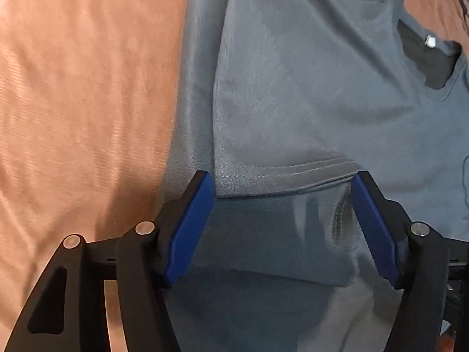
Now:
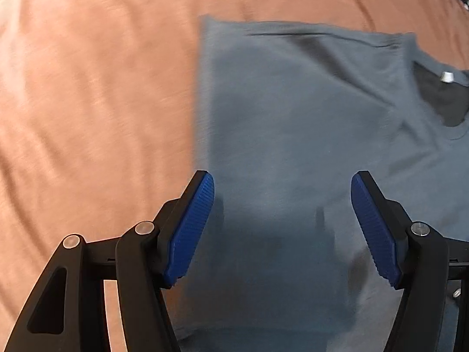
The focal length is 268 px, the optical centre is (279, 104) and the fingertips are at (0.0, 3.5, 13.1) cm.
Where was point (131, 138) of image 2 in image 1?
[114, 52]
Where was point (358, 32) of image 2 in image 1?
out of view
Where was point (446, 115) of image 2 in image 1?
[428, 76]
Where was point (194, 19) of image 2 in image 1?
out of view
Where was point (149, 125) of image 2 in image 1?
[134, 40]
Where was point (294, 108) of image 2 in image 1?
[285, 38]
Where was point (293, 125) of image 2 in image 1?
[283, 52]
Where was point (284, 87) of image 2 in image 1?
[275, 17]
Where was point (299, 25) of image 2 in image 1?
out of view
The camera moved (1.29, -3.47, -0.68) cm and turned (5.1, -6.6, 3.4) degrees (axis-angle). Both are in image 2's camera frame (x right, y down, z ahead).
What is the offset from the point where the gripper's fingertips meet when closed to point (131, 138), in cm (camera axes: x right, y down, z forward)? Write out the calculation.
Match in image 1: (114, 52)
Lens distortion: too large to triangulate
Estimated depth ~ 15.2 cm
Right of the camera ~ -9.4 cm
Down from the camera ~ 2.2 cm
From the fingertips = (right, down, depth) - fingertips = (-9.4, 2.2, 15.2) - (0.0, 3.5, 13.1) = (-9.4, -1.3, 2.1) cm
Is that point where the fingertips would close? no
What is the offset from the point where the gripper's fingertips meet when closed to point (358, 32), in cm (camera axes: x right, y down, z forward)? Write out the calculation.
Match in image 1: out of view, so can't triangulate
Estimated depth ~ 24.7 cm
Right of the camera ~ 7.8 cm
Down from the camera ~ -7.0 cm
From the fingertips = (right, down, depth) - fingertips = (7.8, -7.0, 24.7) - (0.0, 3.5, 13.1) = (7.8, -10.5, 11.6) cm
Is that point where the fingertips would close? no
